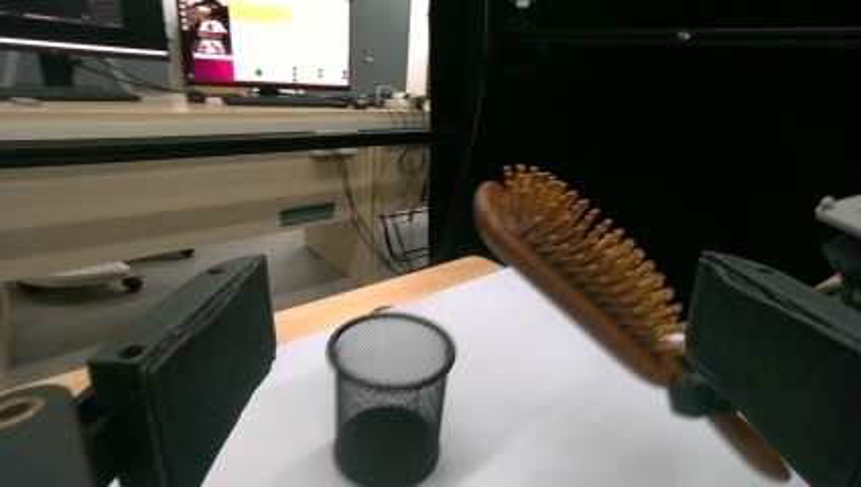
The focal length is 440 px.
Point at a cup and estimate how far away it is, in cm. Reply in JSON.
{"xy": [390, 350], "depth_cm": 33.9}
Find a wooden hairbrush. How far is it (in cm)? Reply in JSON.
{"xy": [543, 232], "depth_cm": 21.6}
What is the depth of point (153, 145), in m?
0.946
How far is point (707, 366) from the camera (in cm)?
8.6
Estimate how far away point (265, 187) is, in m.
1.465
